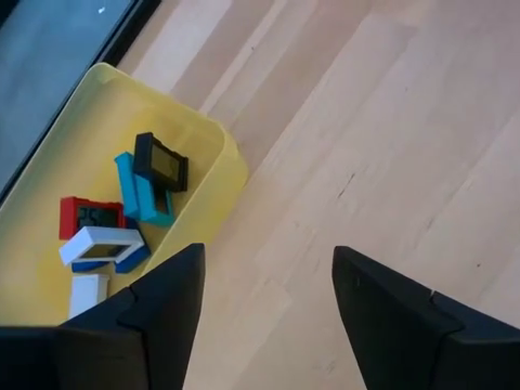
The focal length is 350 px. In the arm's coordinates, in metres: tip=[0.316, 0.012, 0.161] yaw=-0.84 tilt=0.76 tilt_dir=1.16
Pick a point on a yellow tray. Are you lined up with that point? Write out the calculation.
Yellow tray: at (16, 276)
Spot straight below the gripper: (333, 293)
Gap right in the image: about -0.336 m
Gap up in the image: about 0.025 m
Image right, in the arm's axes = (cos(yaw), sin(yaw)) = (cos(-0.84), sin(-0.84)) = (0.667, -0.745)
Image up, in the arm's axes = (-sin(yaw), cos(yaw)) = (0.745, 0.667)
Move = gap right * image right + gap up * image up = -0.336 * (0.667, -0.745) + 0.025 * (0.745, 0.667) = (-0.205, 0.267) m
Target = tip + move = (0.316, 0.012) + (-0.205, 0.267) = (0.111, 0.279) m
Length of the move = sqrt((-0.205)^2 + 0.267^2) = 0.337 m
Lined up (within 0.02 m)? 0.337 >= 0.02, so no
